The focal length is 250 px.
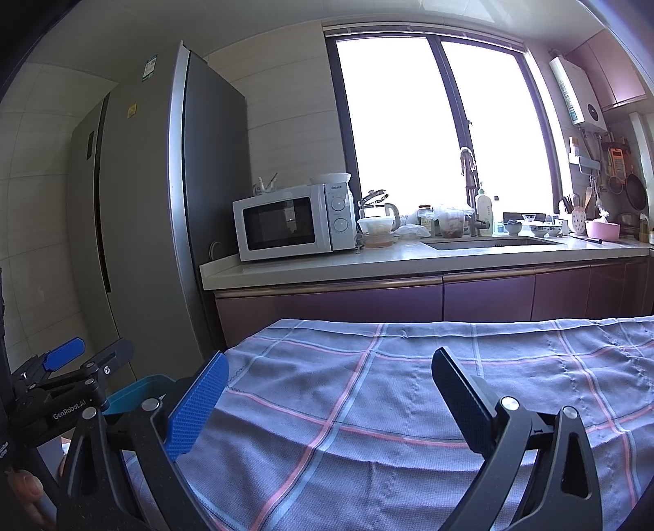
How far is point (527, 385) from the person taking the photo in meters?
0.220

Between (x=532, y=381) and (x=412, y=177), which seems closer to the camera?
(x=532, y=381)

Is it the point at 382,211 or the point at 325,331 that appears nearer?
the point at 325,331

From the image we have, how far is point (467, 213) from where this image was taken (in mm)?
1059

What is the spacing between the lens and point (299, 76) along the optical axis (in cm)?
106.0

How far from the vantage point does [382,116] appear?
117.3cm

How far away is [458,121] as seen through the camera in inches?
43.46

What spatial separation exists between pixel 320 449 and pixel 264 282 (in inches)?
23.59

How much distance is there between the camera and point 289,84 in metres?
1.078

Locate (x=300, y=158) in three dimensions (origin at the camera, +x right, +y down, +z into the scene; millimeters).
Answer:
(-153, -648, 1193)

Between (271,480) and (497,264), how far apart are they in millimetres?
759

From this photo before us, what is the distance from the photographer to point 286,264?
0.843 m

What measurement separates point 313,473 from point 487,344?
313 millimetres

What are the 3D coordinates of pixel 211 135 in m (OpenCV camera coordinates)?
(-0.494, -0.610, 0.830)

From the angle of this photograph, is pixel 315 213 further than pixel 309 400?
Yes

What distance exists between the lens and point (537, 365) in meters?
0.246

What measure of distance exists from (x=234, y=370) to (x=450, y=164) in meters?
1.419

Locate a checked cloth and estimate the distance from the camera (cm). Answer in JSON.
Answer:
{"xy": [368, 409], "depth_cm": 25.8}
